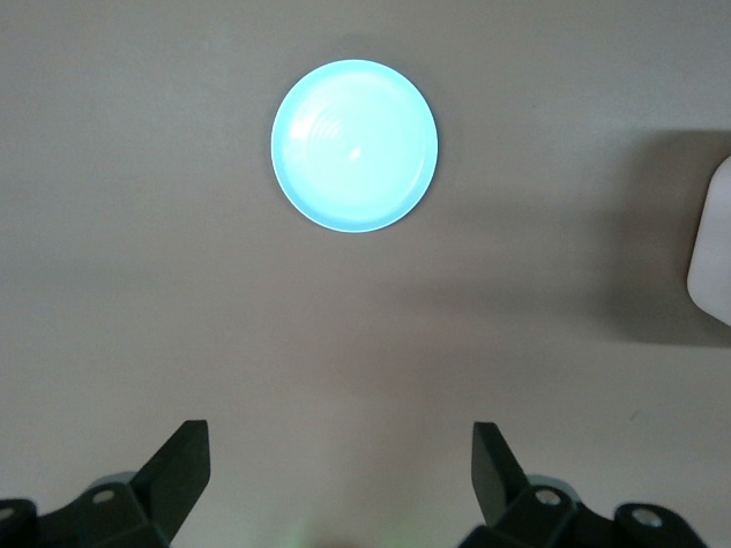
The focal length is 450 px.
**Question:** What's the camera's distance to the point at (388, 192)? Say it as you would aloud.
**Answer:** fifty-two centimetres

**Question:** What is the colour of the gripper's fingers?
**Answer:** The gripper's fingers are black.

**Question:** Which is the closer of the two, the light blue plate at (355, 145) or the point at (516, 487)?
**Answer:** the point at (516, 487)

**Question:** How far does the point at (312, 172) lie from the point of view of this shot? Say it as you would aloud.
**Answer:** fifty-two centimetres

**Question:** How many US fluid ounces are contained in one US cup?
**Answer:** One US cup contains 8 US fluid ounces.

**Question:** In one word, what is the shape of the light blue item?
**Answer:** Circular

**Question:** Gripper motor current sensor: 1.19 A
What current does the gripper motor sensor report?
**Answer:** The gripper motor sensor reports a current of 1.19 A.

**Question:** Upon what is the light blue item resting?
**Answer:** The light blue item is resting on a plain, greyish surface.

